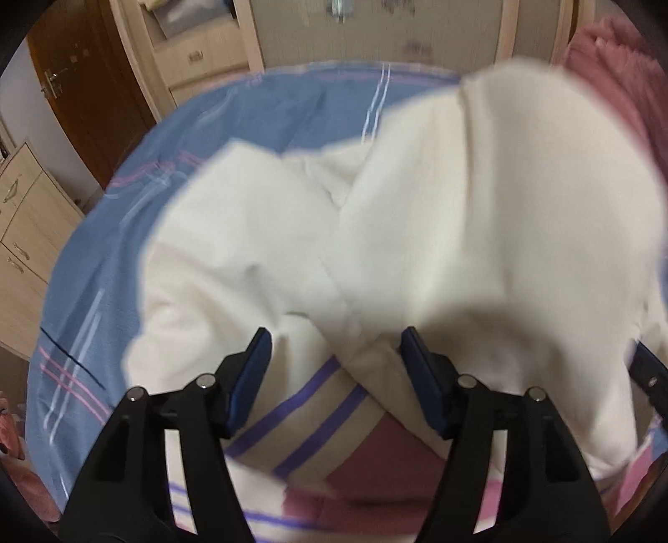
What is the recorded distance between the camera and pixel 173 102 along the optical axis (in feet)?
2.57

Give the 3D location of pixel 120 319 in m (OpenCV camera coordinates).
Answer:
(-0.212, 0.053, 0.185)

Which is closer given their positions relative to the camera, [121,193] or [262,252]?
[262,252]

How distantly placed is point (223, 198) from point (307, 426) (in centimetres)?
14.3

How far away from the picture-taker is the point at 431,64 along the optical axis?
0.55m

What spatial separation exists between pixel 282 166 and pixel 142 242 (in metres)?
0.21

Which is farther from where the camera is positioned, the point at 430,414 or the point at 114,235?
the point at 114,235

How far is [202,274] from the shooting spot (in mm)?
136

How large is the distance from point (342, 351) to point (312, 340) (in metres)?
0.02

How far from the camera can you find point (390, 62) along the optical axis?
57.9cm

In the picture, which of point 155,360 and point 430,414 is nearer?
point 430,414

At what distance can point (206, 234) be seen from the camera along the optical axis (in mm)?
139

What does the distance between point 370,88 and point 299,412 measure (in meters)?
0.50

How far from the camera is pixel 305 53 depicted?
58.4 cm

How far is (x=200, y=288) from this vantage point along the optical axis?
0.14 meters

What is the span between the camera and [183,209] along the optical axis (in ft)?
0.47

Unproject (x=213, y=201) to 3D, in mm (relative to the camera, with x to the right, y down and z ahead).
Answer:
(-74, -40, 142)

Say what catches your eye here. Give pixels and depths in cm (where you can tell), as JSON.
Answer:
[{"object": "blue striped sheet", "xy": [125, 234], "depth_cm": 23.8}, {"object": "white garment", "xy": [459, 217], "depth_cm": 12.1}, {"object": "pink blanket", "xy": [614, 71]}, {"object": "wooden door", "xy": [84, 88]}]
